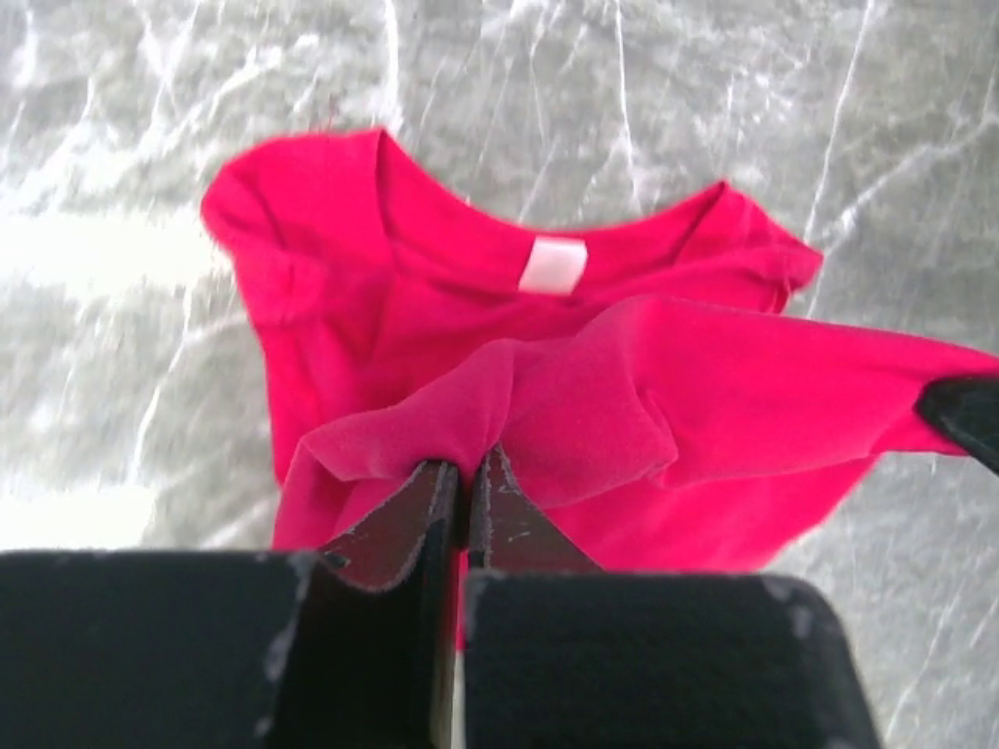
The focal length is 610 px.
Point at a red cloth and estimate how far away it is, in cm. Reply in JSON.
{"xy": [684, 425], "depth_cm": 19.7}
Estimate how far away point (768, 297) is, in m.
0.306
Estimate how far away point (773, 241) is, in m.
0.311
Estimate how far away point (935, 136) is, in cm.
36.8
